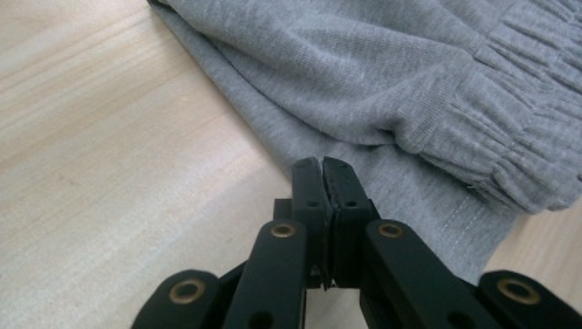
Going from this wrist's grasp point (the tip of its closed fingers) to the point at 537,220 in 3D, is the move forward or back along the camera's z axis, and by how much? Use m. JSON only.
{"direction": "forward", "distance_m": 0.024}

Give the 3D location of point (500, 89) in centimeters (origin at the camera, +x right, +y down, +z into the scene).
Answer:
(7.1, -2.5, 10.0)

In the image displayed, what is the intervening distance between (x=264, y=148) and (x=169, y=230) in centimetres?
4.3

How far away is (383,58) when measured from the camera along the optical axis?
107 mm

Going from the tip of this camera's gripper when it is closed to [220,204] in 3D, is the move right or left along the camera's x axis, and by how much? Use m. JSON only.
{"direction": "left", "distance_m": 0.035}

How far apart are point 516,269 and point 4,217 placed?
18.5 cm

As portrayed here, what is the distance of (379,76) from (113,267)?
0.361 feet

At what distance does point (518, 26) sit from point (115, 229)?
0.154 m

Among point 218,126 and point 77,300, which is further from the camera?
point 218,126

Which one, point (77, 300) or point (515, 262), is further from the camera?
point (515, 262)

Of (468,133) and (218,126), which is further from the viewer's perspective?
(218,126)

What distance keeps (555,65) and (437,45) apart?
4.1 centimetres

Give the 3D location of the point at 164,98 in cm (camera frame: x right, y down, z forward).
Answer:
(-5.1, -2.7, 11.9)

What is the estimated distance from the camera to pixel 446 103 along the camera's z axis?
98 mm

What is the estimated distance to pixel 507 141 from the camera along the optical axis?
9.6cm

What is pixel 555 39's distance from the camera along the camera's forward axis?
101 millimetres

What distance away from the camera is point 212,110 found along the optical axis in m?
0.122

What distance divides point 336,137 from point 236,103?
0.040m

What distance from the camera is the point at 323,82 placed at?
0.105 m

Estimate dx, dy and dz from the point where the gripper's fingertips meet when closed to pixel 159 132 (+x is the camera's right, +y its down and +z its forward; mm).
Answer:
(-60, -20, 0)

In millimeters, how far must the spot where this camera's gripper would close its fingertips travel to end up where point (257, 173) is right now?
23

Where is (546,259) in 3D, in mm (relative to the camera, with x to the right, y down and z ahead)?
(113, 42, 131)

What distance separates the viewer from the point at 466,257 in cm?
9.9

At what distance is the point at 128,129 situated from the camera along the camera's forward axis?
0.111 metres

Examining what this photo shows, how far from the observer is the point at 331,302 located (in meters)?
0.105
